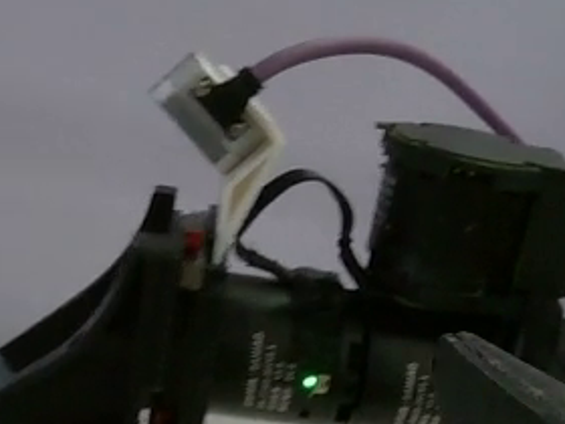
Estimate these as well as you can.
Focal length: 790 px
Operator: Please report the distance between the lens and the spot at pixel (463, 326). (in cm) Just the number.
Robot: 29.2
Operator: distance camera the spot at pixel (188, 95)
(in cm) Just the number.
Robot: 27.2
Operator: farther from camera: the spot at pixel (136, 23) than the spot at pixel (229, 311)? Reply YES or NO.
Robot: YES
Operator: When you look at this picture and think about how far things are from the camera, which would you say is nearer, the spot at pixel (547, 103) or the spot at pixel (539, 200)?
Robot: spot at pixel (539, 200)
Operator: the depth at the spot at pixel (344, 404), in cm? Just the number.
Robot: 28.6
Operator: Roughly how far is the spot at pixel (136, 23) from the spot at pixel (188, 95) in the actual scene, in cm? Just the number.
Robot: 48.4
Operator: Tell me how far it is between the spot at pixel (229, 311) and the spot at pixel (539, 200). (in cm) Just the number.
Robot: 11.2
